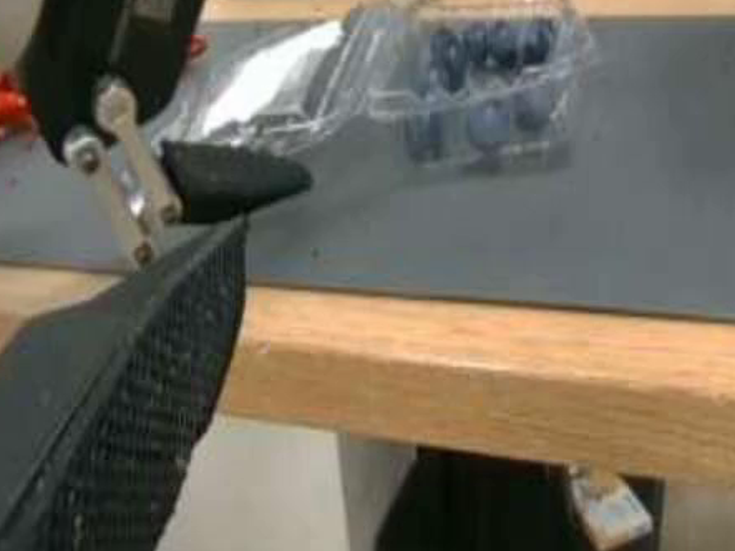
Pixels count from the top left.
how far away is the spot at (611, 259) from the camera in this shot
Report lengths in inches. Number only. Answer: 10.2
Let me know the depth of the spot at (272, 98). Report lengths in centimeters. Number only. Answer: 37.0
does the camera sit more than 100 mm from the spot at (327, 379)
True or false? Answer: True.
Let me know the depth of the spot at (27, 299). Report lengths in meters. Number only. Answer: 0.299
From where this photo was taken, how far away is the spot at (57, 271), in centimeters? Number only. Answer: 31.8
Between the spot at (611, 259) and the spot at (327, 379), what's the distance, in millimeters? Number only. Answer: 97
